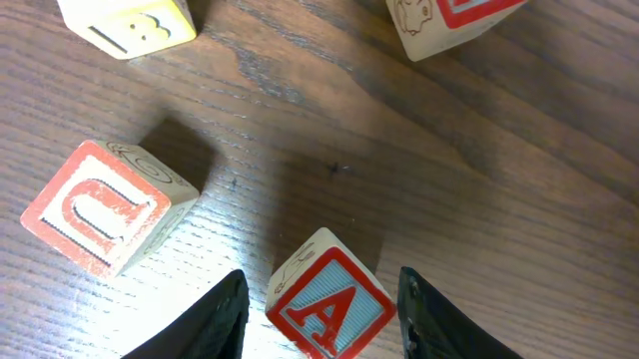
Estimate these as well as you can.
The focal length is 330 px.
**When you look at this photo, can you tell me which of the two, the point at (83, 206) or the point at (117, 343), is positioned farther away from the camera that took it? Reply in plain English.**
The point at (117, 343) is more distant.

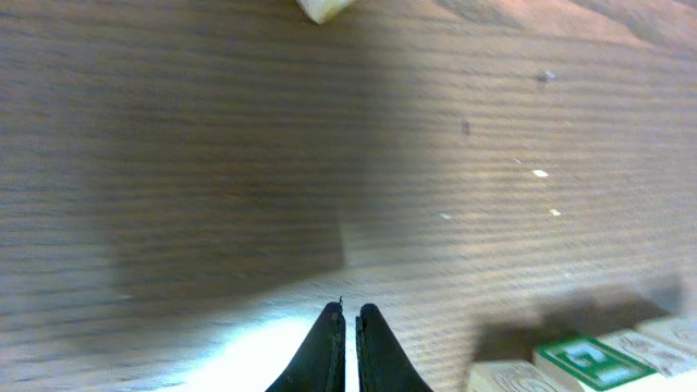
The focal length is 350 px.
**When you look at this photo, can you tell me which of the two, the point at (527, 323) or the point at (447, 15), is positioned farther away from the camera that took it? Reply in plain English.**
The point at (527, 323) is more distant.

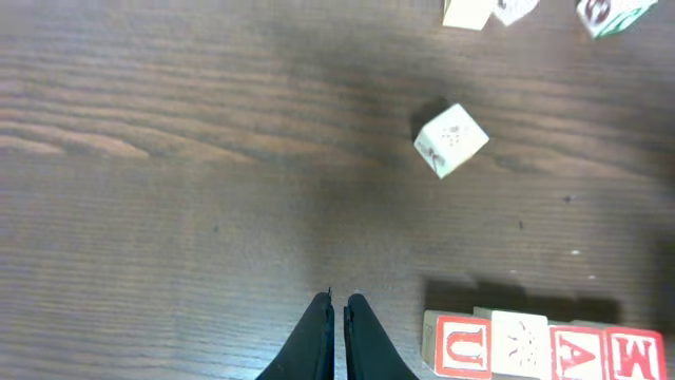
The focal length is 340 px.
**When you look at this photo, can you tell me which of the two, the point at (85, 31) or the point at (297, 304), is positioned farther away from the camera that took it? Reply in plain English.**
The point at (85, 31) is more distant.

